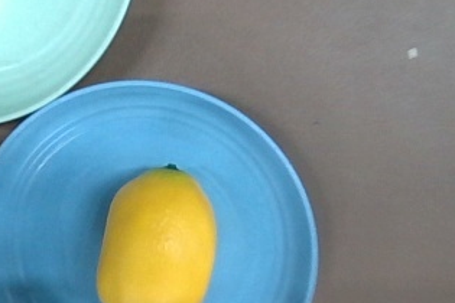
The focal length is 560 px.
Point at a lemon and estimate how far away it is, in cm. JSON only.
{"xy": [156, 250], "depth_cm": 28.0}
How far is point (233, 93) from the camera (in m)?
0.321
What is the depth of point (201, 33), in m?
0.315
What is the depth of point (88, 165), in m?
0.327
